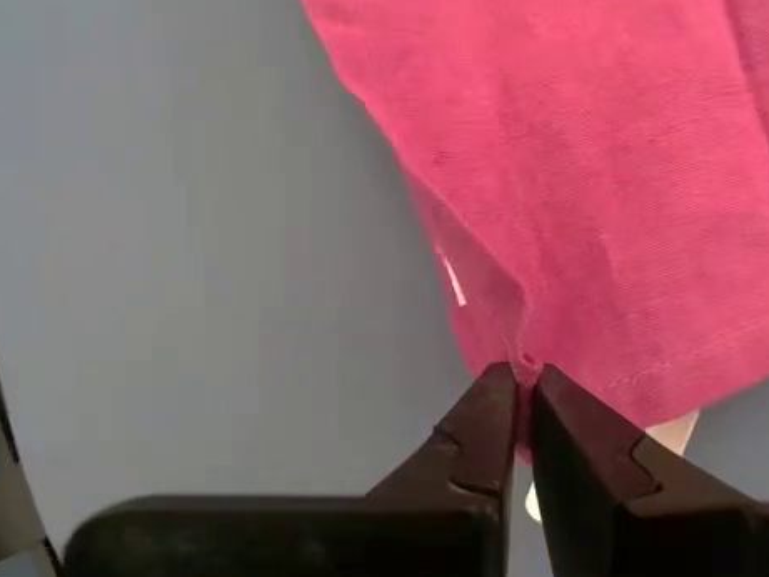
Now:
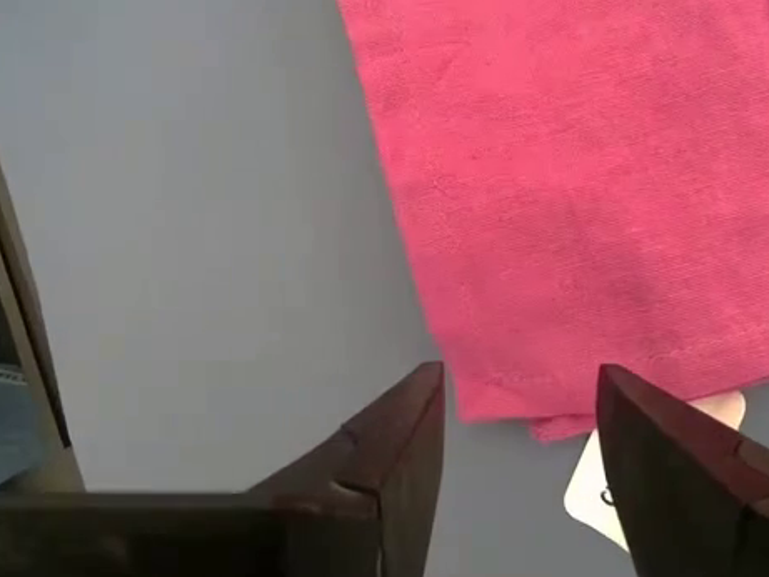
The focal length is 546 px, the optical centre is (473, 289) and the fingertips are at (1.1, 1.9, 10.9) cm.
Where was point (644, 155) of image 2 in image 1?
[611, 155]
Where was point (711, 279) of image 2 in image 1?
[686, 284]
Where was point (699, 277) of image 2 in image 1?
[674, 283]
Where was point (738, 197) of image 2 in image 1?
[705, 197]
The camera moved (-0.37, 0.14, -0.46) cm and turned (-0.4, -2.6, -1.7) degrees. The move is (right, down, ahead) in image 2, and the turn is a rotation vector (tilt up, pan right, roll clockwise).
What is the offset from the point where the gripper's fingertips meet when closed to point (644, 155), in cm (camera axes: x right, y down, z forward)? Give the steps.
Match in image 1: (611, 155)
Lens distortion: small
With the camera's turn undone = (611, 155) rotated by (0.4, 2.6, 1.7) degrees = (642, 154)
Disparity in x = 642 − 644 = -2 px, too small to triangulate
Depth ≈ 14.6 cm
Right of the camera = (x − centre x) × depth / focal length = (644 − 473) × 14.6 / 546 = 4.6 cm
Down from the camera = (y − centre y) × depth / focal length = (155 − 289) × 14.6 / 546 = -3.6 cm
Offset = (right, down, depth) − fingertips = (4.6, -3.6, 14.6) − (1.1, 1.9, 10.9) = (3.5, -5.5, 3.7) cm
Would the fingertips close on that exact spot? no
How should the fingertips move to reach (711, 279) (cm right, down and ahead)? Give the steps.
Match in image 1: (686, 284)
Lens distortion: small
With the camera's turn undone = (686, 284) rotated by (0.4, 2.6, 1.7) degrees = (715, 287)
Disparity in y = 287 − 279 = 8 px, too small to triangulate
Depth ≈ 14.3 cm
Right of the camera = (x − centre x) × depth / focal length = (711 − 473) × 14.3 / 546 = 6.2 cm
Down from the camera = (y − centre y) × depth / focal length = (279 − 289) × 14.3 / 546 = -0.3 cm
Offset = (right, down, depth) − fingertips = (6.2, -0.3, 14.3) − (1.1, 1.9, 10.9) = (5.1, -2.2, 3.4) cm
Would the fingertips close on that exact spot? no
